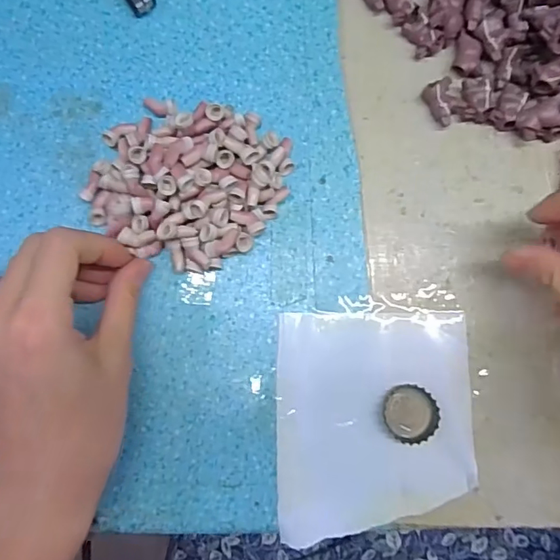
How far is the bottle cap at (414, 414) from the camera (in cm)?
25.1
